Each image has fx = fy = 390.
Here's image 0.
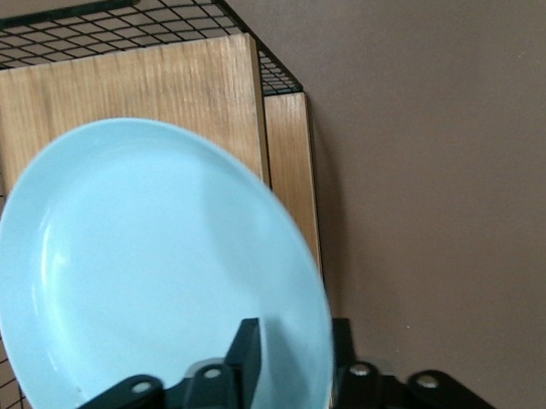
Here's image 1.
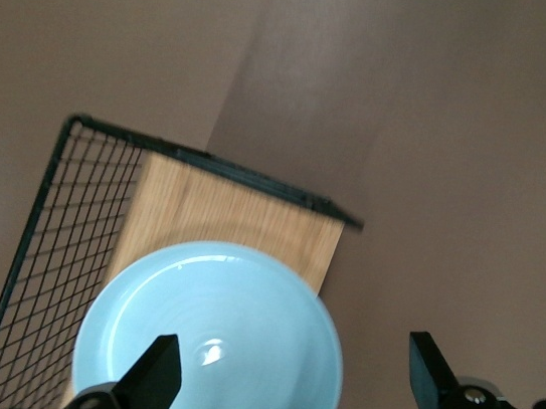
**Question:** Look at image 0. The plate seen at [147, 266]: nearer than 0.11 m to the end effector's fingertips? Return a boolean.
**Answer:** True

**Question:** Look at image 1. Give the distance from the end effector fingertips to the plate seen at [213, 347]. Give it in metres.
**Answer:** 0.129

